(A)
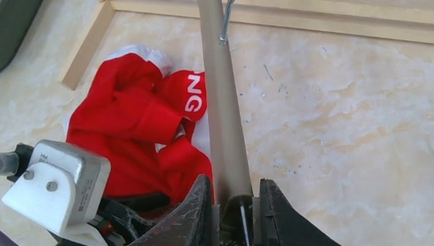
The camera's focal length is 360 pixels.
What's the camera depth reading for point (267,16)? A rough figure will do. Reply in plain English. The depth is 407 mm.
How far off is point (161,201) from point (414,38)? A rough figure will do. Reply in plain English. That's roughly 298 mm.
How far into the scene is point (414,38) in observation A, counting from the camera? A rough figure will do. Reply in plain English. It's about 341 mm away.
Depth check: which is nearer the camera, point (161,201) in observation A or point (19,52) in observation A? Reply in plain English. Point (161,201) in observation A.
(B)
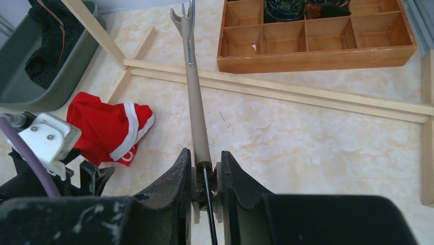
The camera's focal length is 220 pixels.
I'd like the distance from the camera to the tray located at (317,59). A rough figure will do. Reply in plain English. Around 412 mm.
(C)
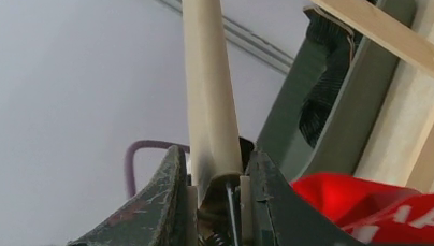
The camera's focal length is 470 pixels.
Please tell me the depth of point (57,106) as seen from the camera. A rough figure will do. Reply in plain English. Its depth is about 844 mm.
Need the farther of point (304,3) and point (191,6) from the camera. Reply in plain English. It's point (304,3).
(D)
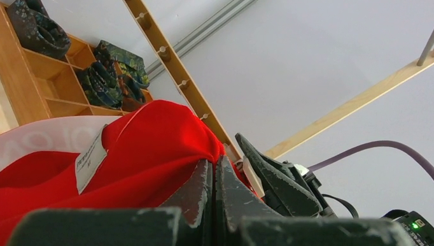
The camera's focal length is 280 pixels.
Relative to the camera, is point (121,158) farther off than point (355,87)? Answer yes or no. No.
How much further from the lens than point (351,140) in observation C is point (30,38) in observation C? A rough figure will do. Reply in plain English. About 317 mm further away.
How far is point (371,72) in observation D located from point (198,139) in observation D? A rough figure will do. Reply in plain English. Around 658 mm.
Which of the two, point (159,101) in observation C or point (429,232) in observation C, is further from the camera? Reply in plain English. Point (159,101) in observation C is deeper.
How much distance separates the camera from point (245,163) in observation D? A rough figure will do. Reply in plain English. Looks like 195 mm.
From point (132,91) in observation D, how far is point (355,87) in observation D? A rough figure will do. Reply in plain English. Somewhere around 524 mm.
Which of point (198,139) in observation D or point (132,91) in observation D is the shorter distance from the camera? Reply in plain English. Point (198,139) in observation D, it seems.
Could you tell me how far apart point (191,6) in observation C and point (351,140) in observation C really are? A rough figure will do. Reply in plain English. My estimate is 402 mm.
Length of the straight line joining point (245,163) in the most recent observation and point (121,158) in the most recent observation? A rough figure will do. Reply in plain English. It's about 91 mm.
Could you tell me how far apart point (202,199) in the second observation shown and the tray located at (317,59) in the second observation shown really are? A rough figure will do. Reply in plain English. 386 mm or so.
